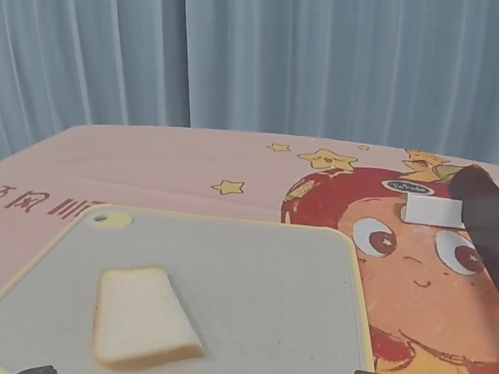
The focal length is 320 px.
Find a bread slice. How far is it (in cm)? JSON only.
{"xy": [144, 327], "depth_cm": 17.2}
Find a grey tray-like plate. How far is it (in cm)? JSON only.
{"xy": [269, 295], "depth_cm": 20.4}
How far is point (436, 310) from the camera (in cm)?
18.3
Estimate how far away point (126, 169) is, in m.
0.41
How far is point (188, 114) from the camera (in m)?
1.08
